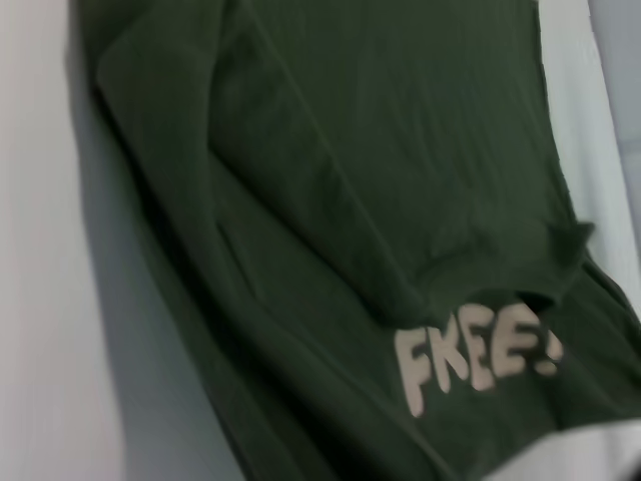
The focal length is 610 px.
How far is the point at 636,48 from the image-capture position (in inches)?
33.79

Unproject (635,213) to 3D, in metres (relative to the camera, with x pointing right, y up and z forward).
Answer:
(0.453, 0.044, 0.868)

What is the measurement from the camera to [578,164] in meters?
0.701

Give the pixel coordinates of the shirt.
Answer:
[331, 199]

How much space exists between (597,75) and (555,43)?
0.615 ft

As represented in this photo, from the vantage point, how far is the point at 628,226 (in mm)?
844

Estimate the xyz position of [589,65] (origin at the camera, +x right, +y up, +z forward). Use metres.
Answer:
(0.370, 0.241, 0.828)

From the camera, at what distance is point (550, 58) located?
68.1cm

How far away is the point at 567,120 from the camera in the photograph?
69.2 cm

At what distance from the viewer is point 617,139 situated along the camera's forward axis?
87.5cm

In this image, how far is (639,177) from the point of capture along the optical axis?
33.94 inches

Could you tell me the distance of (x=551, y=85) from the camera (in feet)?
2.189
